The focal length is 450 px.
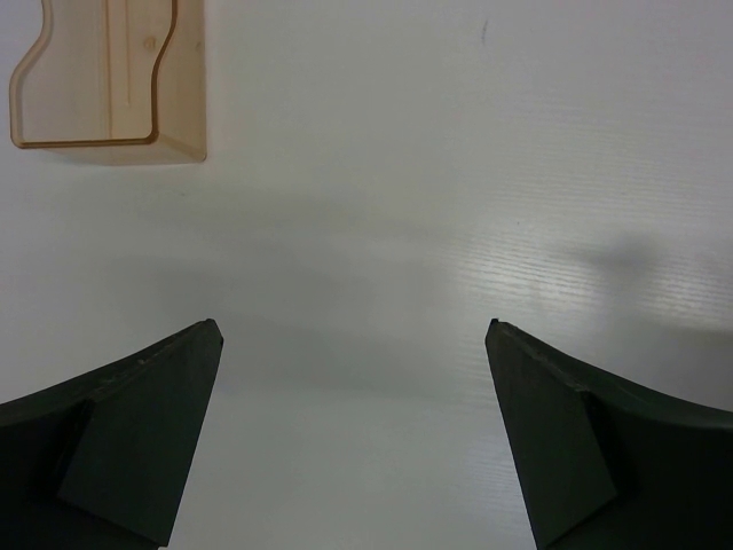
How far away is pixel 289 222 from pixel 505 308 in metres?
0.144

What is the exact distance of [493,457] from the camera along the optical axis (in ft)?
0.910

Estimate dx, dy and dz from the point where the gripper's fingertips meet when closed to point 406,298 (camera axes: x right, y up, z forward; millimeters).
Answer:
(28, 4, 129)

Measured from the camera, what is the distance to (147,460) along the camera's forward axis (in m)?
0.103

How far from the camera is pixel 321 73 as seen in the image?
0.277m

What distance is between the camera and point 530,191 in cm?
26.9

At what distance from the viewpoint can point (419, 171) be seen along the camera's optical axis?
27.4 cm

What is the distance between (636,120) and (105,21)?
0.336m

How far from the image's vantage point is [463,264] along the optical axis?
0.274 metres

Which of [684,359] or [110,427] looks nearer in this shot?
[110,427]

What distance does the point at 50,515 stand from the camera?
7.3 cm

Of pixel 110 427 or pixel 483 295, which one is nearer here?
pixel 110 427

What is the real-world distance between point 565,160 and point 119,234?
28.6cm

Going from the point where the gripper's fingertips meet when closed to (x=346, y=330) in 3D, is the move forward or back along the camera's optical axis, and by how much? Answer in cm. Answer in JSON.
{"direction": "forward", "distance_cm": 13.3}

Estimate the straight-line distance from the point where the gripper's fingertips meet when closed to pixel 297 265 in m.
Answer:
0.143

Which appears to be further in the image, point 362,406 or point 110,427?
point 362,406

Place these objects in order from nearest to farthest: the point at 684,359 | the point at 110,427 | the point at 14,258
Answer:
the point at 110,427
the point at 684,359
the point at 14,258

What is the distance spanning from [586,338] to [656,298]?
0.047 m

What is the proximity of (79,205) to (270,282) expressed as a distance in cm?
14.0

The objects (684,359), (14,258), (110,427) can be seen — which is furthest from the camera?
(14,258)

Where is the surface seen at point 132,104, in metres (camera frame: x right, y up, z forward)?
(-0.154, 0.110, 0.287)

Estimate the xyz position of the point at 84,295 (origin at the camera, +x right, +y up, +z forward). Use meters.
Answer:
(-0.192, -0.013, 0.298)

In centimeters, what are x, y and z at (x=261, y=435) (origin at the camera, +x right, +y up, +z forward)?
(-7.1, -10.4, 29.1)

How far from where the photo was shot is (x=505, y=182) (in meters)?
0.270

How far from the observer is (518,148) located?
26.8cm

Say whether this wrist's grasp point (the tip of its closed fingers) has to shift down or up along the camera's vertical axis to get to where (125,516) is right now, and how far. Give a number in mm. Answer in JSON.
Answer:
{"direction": "down", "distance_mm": 32}

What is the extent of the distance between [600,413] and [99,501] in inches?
3.71
